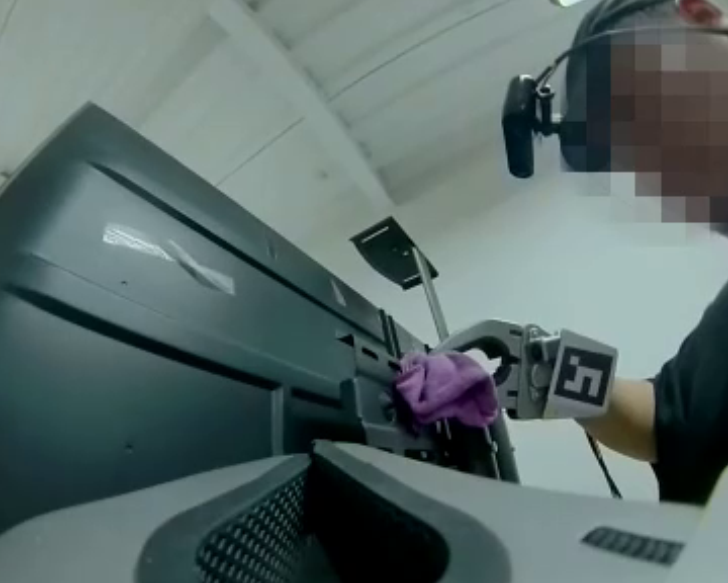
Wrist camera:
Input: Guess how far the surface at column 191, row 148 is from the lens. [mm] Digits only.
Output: 1446
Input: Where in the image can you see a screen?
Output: column 63, row 373
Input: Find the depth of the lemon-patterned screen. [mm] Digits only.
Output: no lemon-patterned screen visible
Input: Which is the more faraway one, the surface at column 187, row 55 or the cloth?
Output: surface at column 187, row 55
